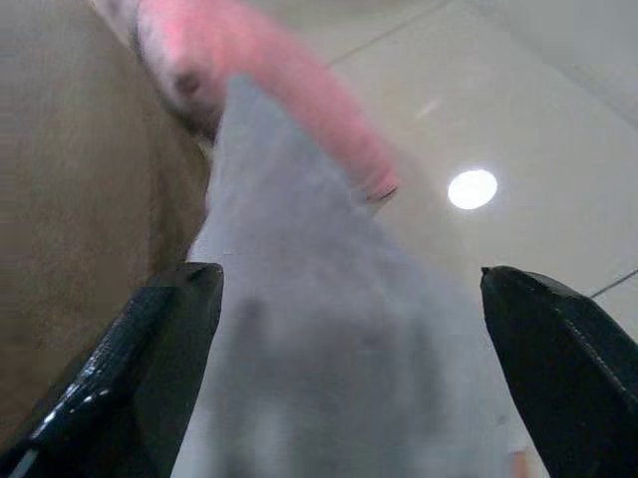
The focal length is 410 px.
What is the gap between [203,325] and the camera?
3.60 inches

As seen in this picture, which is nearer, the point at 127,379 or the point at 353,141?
the point at 127,379

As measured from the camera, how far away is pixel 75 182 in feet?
0.689

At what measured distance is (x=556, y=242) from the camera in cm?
48.6

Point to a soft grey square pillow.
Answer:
[329, 339]

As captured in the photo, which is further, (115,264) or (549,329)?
(115,264)

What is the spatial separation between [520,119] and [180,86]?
47.4cm

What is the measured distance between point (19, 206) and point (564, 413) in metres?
0.229

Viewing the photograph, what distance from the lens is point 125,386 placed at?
60 mm

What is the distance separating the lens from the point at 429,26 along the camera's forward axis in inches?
26.78

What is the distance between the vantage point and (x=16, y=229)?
19.0 cm

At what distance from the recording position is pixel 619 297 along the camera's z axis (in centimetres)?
44.7

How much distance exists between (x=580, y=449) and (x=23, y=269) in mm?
212

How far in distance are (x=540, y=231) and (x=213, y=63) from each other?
0.419 meters

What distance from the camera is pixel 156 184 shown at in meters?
0.247

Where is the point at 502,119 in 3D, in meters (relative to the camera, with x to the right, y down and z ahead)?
(0.256, -0.166, 0.575)

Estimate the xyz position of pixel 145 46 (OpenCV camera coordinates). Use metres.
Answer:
(-0.133, -0.145, 0.308)

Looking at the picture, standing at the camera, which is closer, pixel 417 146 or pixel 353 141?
pixel 353 141
